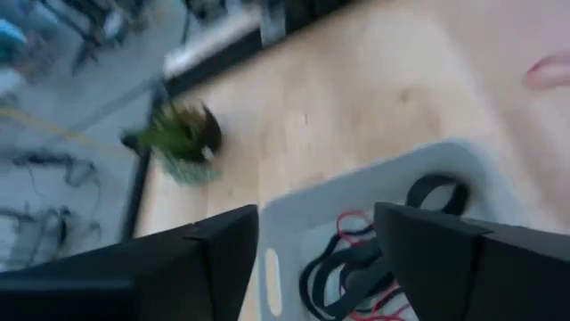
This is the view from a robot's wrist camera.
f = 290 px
Which is farther from the spot the photo was taken from, the bin at [374, 179] or pixel [87, 141]?

Pixel [87, 141]

How much further from the lens than pixel [355, 287] is pixel [309, 20]?

Roughly 23.9 cm

Of pixel [276, 45] and pixel [105, 225], which one is farther from the camera?

Pixel [105, 225]

